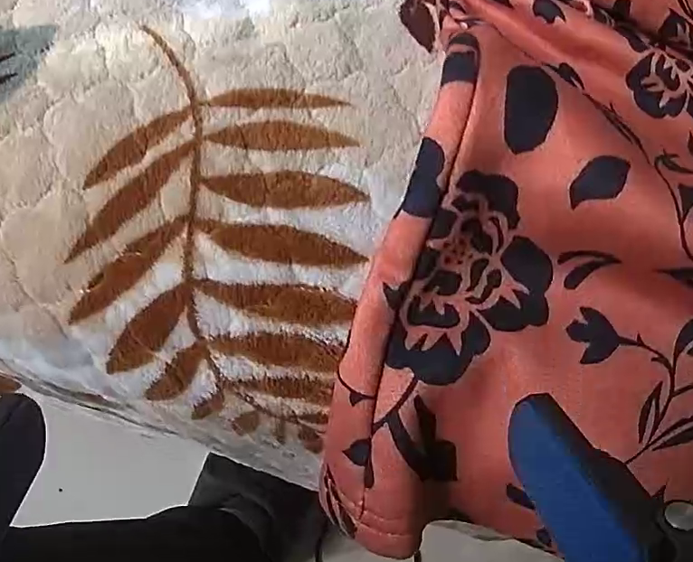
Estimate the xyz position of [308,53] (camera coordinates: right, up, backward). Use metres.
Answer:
(-0.013, 0.083, -0.192)

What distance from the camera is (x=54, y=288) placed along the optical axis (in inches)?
6.62

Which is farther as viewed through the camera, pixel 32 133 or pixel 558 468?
pixel 32 133

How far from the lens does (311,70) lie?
0.19 m

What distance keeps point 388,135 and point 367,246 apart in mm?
41

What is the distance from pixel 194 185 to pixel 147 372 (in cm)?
6.8

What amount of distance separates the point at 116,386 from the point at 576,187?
0.580 feet

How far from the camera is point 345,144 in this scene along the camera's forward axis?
0.18m

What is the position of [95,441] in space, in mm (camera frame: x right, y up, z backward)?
(-283, -191, -576)

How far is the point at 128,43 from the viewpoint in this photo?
18.0 centimetres

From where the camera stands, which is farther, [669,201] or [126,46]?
[126,46]

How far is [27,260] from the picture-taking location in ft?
0.54

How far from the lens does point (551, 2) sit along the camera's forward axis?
7.87 inches

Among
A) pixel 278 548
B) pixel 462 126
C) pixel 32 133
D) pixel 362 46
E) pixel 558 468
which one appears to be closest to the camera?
pixel 558 468

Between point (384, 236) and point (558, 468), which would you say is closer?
point (558, 468)

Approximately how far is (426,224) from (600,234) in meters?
0.06

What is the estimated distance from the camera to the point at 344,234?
175 mm

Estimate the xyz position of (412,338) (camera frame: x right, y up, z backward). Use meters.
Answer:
(0.020, -0.018, -0.169)

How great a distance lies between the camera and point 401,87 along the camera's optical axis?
0.20 meters

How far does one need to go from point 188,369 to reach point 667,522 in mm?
151

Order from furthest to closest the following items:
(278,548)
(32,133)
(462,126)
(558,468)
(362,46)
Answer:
(278,548) → (362,46) → (32,133) → (462,126) → (558,468)

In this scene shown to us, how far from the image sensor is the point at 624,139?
15.7cm

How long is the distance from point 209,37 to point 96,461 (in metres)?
0.54
